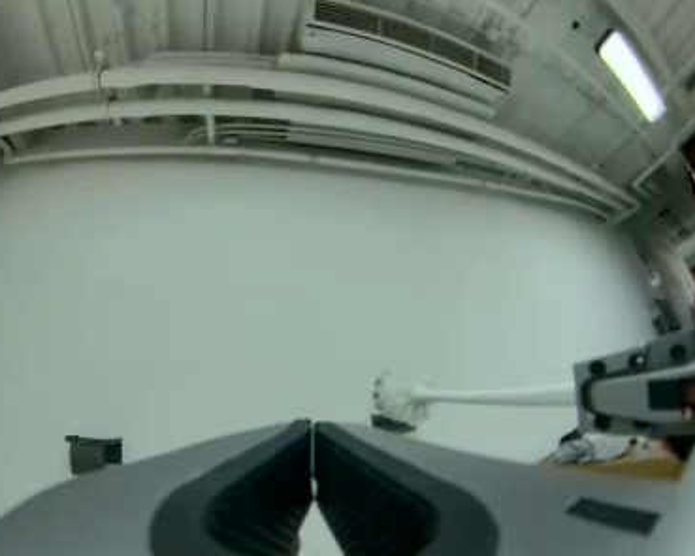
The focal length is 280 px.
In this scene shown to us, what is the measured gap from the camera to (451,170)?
6.385 ft

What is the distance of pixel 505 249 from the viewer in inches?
74.23

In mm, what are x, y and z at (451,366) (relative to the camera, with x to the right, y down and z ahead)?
(508, 421, 1315)

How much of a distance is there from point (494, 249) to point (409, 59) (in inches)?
49.45

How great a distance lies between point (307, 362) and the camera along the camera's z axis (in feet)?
3.583

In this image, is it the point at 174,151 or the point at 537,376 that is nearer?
the point at 174,151

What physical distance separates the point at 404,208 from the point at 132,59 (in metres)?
1.724

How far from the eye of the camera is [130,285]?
966mm

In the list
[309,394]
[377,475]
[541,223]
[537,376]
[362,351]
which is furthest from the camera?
[541,223]

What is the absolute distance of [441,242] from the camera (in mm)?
1667

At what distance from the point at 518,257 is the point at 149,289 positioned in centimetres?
224.0

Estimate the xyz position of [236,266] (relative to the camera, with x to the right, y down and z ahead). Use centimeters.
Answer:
(-48.0, -5.3, 116.7)

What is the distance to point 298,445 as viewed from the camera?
9.1 centimetres

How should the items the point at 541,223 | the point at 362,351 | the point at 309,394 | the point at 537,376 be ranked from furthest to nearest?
1. the point at 541,223
2. the point at 537,376
3. the point at 362,351
4. the point at 309,394

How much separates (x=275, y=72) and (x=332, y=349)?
124.3 centimetres

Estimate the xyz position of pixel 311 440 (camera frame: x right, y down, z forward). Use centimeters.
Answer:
(-1.2, 6.1, 9.7)

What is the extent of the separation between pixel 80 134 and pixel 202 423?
1765 millimetres

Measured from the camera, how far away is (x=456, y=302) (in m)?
1.506

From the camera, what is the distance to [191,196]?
4.063 feet

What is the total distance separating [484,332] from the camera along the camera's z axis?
1.488 m

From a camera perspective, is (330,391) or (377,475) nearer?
(377,475)

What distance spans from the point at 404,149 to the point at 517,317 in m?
1.254
